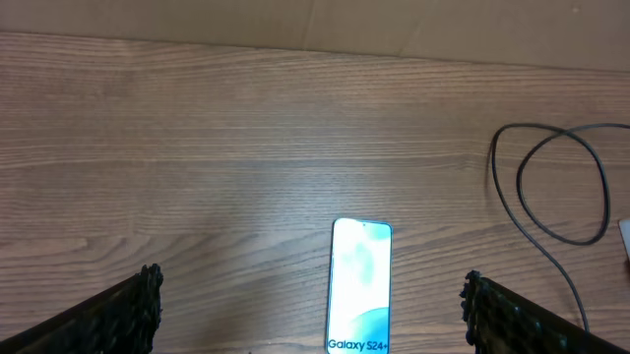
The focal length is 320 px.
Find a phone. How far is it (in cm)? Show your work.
Pixel: (357, 332)
Edges: (330, 285), (390, 287)
Size in pixels = sqrt((390 - 330)^2 + (287 - 285)^2) = 60 px
Actual size ≈ 7.5 cm
Distance = focal length * actual size / size in pixels = 320 * 7.5 / 60 = 40.0 cm
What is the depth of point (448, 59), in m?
0.50
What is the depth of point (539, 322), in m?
0.07
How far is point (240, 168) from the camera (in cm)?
40.3
